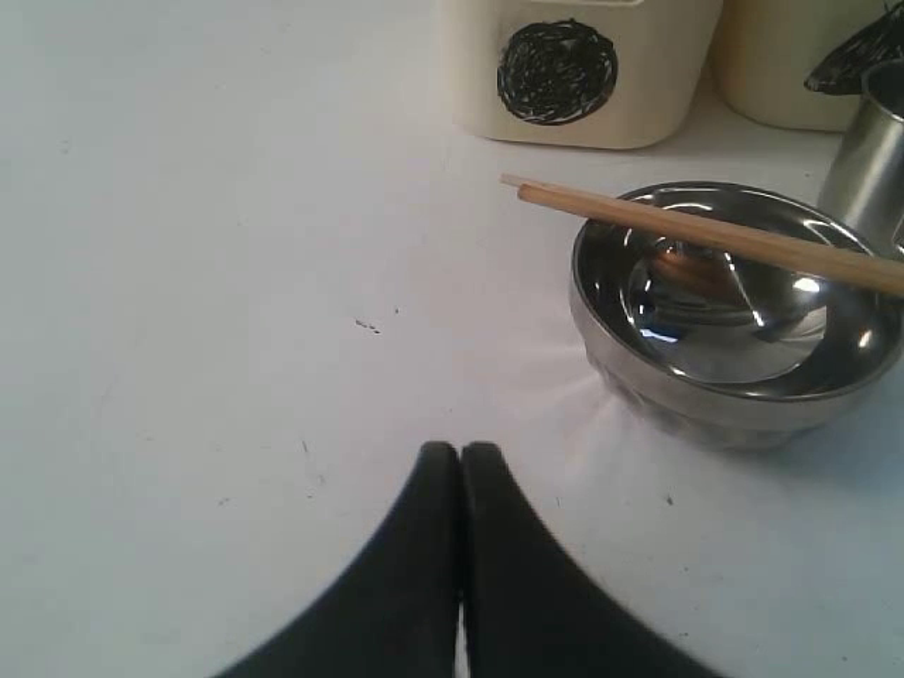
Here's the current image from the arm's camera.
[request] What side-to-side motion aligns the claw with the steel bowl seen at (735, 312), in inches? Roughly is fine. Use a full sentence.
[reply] The side-to-side move that centers the gripper on the steel bowl seen at (735, 312) is 4 in right.
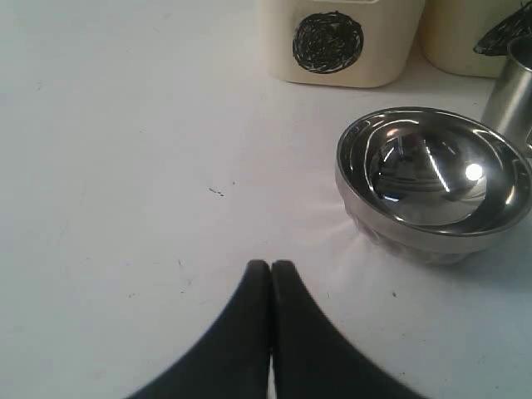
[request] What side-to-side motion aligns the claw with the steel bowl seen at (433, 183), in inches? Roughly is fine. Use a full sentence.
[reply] The side-to-side move that centers the gripper on the steel bowl seen at (433, 183) is 4 in right.
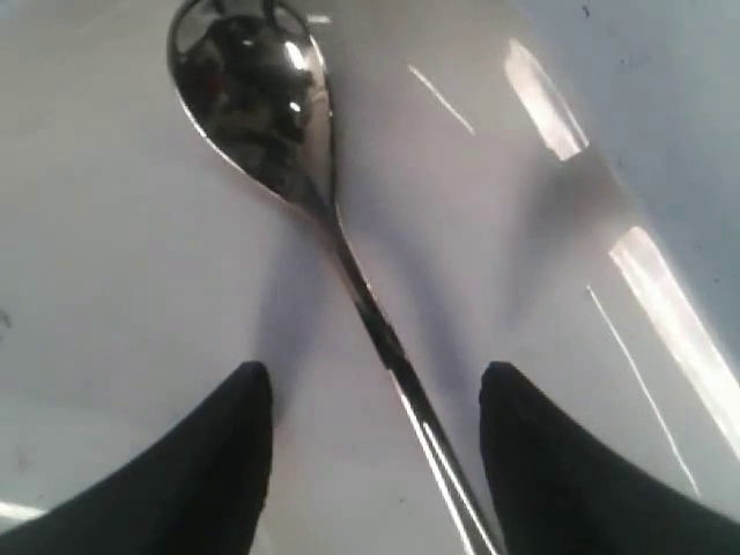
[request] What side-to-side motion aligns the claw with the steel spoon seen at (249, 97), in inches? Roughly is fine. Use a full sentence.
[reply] The side-to-side move that centers the gripper on the steel spoon seen at (249, 97) is 1 in left.
